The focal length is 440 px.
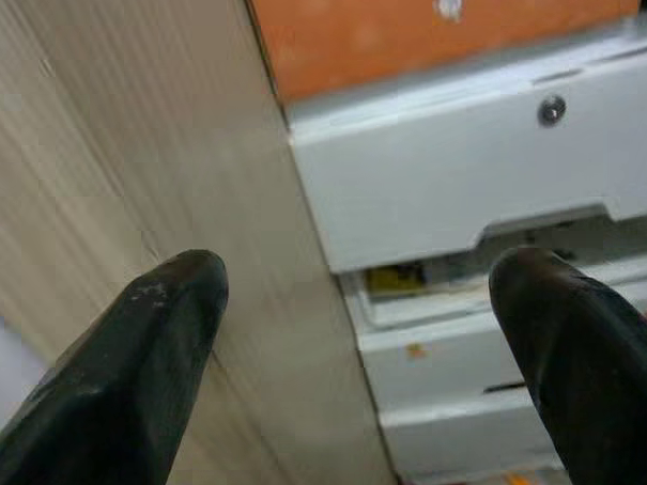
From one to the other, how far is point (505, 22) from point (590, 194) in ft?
0.533

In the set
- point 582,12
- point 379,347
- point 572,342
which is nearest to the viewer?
point 572,342

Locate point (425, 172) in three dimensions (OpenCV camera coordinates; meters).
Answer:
(0.083, -0.057, 0.358)

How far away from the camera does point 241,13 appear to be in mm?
293

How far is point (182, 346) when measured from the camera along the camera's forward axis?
0.243ft

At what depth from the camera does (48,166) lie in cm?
11.5

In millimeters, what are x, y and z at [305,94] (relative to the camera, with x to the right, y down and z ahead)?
(-14, -115, 341)

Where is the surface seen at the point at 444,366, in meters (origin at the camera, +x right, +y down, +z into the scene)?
(0.145, 0.150, 0.520)

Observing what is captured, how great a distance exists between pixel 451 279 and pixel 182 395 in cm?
50.3

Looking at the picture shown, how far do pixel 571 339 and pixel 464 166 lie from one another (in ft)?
0.996

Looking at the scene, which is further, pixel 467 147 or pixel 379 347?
pixel 379 347

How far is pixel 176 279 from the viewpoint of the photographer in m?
0.077

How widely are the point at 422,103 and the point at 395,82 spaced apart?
2.7 cm

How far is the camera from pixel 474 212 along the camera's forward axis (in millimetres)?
377

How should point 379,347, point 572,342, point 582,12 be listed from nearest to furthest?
1. point 572,342
2. point 582,12
3. point 379,347

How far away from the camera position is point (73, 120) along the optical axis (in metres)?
0.111

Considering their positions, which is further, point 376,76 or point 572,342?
point 376,76

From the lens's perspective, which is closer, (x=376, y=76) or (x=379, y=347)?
(x=376, y=76)

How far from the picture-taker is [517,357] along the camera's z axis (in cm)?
9.0

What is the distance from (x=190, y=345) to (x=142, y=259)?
60 millimetres

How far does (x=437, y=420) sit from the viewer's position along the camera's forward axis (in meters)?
0.571

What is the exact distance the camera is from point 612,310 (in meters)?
0.066

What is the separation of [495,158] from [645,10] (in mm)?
142
